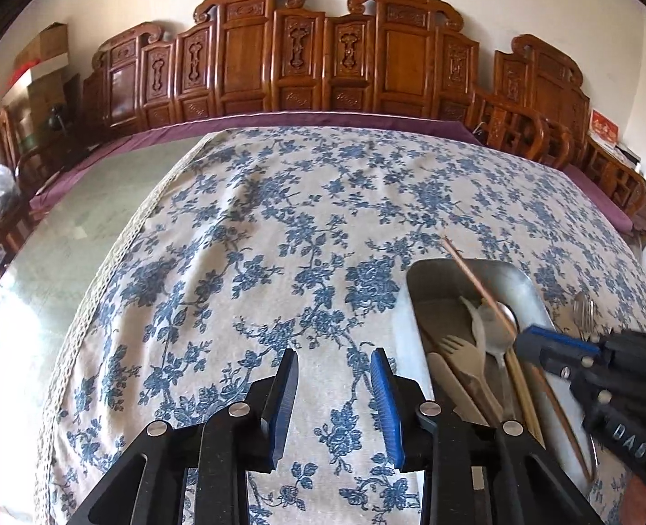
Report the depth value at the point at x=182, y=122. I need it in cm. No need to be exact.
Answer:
113 cm
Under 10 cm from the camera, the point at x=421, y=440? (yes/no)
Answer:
yes
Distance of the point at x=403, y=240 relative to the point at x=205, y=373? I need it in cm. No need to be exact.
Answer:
24 cm
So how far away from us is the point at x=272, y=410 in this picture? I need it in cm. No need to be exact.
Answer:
8 cm
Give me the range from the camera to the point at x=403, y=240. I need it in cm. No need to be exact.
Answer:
30 cm
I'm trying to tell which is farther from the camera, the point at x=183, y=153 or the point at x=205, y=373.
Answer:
the point at x=183, y=153
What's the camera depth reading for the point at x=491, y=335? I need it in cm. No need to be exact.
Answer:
20 cm
